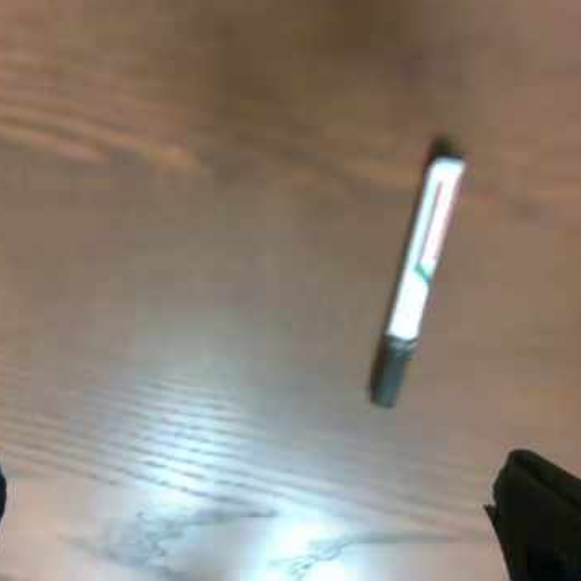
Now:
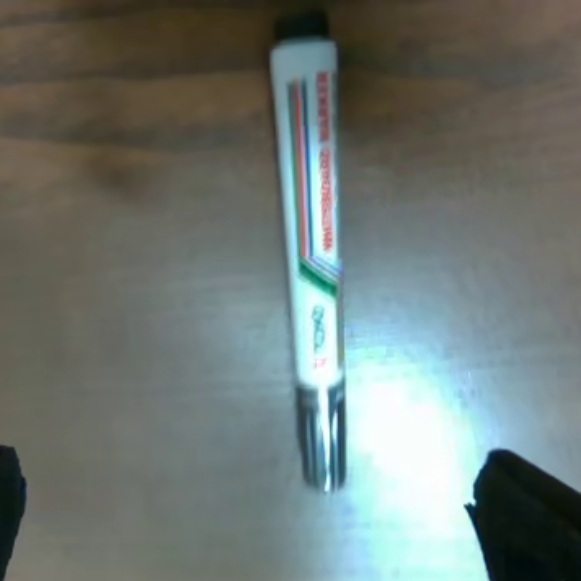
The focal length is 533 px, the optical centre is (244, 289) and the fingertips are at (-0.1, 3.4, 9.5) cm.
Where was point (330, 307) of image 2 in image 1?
[424, 290]
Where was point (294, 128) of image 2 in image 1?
[432, 201]
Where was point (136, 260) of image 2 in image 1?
[319, 241]
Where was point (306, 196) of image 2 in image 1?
[430, 231]
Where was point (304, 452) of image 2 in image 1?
[376, 377]
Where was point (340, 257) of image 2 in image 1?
[436, 266]
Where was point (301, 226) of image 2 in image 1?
[423, 244]
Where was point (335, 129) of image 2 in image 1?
[450, 208]
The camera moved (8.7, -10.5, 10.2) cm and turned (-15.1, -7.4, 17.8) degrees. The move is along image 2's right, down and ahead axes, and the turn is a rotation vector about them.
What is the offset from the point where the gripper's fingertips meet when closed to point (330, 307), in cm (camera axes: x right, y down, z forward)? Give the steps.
Same point in image 1: (424, 290)
Lens distortion: small
Corrected for the turn = (424, 290) rotated by (15.1, 7.4, -17.8) degrees = (483, 71)
Shift in y = 71 - 307 = -236 px
Pixels from centre = 71 - 289 = -218 px
Depth = (focal length · move down - pixels from centre · move ahead) / shift = (533 · (-10.5) - (-218) · 10.2) / (-236) = (-5596.5 - (-2223.6)) / (-236) = -3372.9 / (-236) = 14.3 cm
Right of the camera = (x - centre x) · depth / focal length = (330 - 244) · 14.3 / 533 = 2.3 cm
Down from the camera = (y - centre y) · depth / focal length = (307 - 289) · 14.3 / 533 = 0.5 cm
From the fingertips = (right, down, depth) - fingertips = (2.3, 0.5, 14.3) - (-0.1, 3.4, 9.5) = (2.4, -2.9, 4.8) cm
Between the fingers? no
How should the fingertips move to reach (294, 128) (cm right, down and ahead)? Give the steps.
Same point in image 1: (432, 201)
Lens distortion: small
Corrected for the turn = (432, 201) rotated by (15.1, 7.4, -17.8) degrees = (470, -38)
Shift in x = 470 - 294 = 176 px
Pixels from centre = 470 - 244 = 226 px
Depth = (focal length · move right - pixels from centre · move ahead) / shift = (533 · 8.7 - 226 · 10.2) / 176 = (4637.1 - 2305.2) / 176 = 2331.9 / 176 = 13.2 cm
Right of the camera = (x - centre x) · depth / focal length = (294 - 244) · 13.2 / 533 = 1.2 cm
Down from the camera = (y - centre y) · depth / focal length = (128 - 289) · 13.2 / 533 = -4.0 cm
From the fingertips = (right, down, depth) - fingertips = (1.2, -4.0, 13.2) - (-0.1, 3.4, 9.5) = (1.3, -7.4, 3.7) cm
Between the fingers? no
